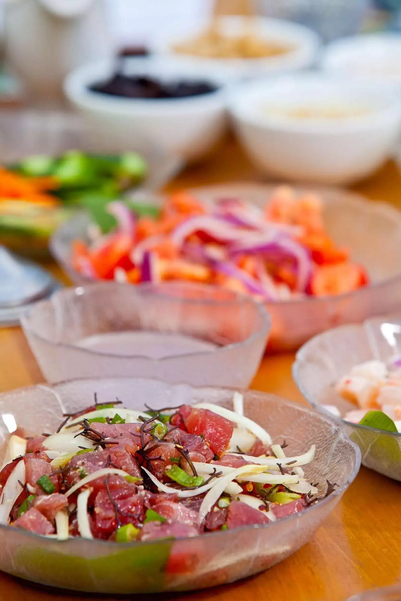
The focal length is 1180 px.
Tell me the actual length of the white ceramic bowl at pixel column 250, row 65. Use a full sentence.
The true length of the white ceramic bowl at pixel column 250, row 65, not its pixel size, is 176 mm.
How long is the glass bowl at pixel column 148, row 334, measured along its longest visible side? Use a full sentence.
The maximum extent of the glass bowl at pixel column 148, row 334 is roughly 161 mm.
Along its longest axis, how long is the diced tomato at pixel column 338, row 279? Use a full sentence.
Based on the photo, the length of the diced tomato at pixel column 338, row 279 is estimated at 40 mm.
